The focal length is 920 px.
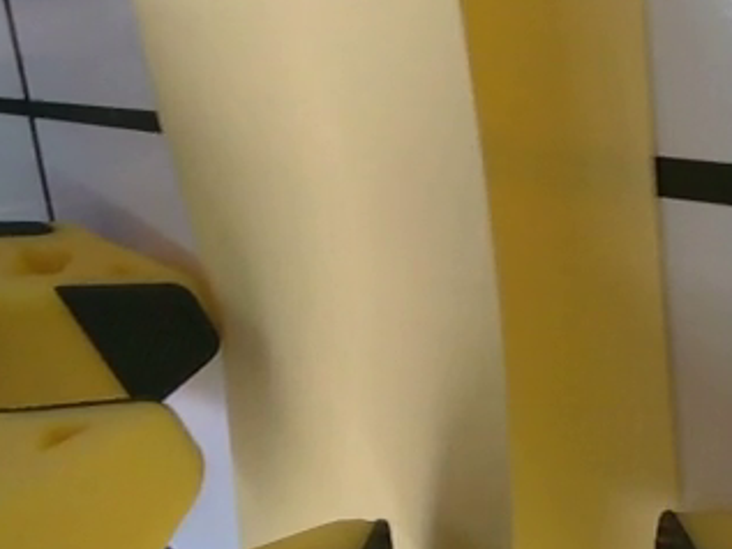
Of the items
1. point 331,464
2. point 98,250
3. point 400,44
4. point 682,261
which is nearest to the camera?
point 682,261

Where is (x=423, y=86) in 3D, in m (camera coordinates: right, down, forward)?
(0.007, -0.022, 0.105)

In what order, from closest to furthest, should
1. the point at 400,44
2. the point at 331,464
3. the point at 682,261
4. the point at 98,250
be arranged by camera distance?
1. the point at 682,261
2. the point at 400,44
3. the point at 331,464
4. the point at 98,250

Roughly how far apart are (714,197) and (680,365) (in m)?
0.019

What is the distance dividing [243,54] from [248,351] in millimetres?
52

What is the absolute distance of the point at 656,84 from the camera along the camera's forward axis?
0.269 feet

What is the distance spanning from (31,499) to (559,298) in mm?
68

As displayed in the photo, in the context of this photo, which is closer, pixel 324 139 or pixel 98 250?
pixel 324 139

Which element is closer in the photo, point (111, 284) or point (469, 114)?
point (469, 114)

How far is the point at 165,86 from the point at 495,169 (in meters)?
0.075

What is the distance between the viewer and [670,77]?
8.1cm

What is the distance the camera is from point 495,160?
0.101m

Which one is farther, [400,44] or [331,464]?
[331,464]

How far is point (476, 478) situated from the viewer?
0.385 ft

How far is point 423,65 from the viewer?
0.341 ft

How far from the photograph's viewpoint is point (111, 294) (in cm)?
15.9

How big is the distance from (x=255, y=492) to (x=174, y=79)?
7.5cm

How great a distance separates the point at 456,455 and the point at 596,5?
6.2cm

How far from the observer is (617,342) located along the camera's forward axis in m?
0.094

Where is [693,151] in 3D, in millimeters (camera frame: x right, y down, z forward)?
(30, -11, 81)

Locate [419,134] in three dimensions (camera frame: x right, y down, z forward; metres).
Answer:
(0.006, -0.017, 0.108)

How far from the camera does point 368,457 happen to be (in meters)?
0.140

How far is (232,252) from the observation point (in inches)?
6.09
